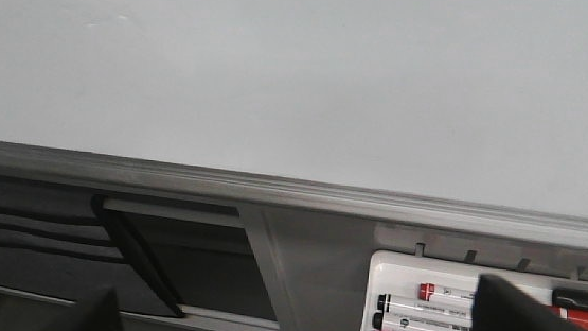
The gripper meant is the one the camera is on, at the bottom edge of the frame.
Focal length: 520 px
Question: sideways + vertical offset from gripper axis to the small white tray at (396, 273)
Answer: right: 8.5 centimetres; down: 15.6 centimetres

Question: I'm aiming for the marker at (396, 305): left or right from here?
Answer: right

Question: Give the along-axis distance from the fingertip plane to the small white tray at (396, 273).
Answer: 27.7 centimetres

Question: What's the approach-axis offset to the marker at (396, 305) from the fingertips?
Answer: 25.8 centimetres

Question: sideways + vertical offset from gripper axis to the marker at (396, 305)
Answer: right: 8.2 centimetres; down: 17.4 centimetres

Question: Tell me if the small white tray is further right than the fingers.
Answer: yes

